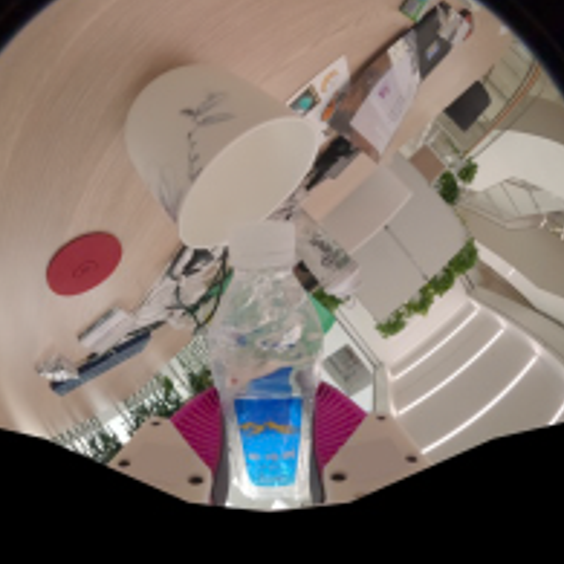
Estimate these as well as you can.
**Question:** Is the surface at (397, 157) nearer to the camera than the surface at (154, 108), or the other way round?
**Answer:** the surface at (154, 108)

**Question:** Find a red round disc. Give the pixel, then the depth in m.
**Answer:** (82, 261), 0.18 m

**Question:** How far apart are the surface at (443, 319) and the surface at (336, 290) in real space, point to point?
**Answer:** roughly 7.78 m

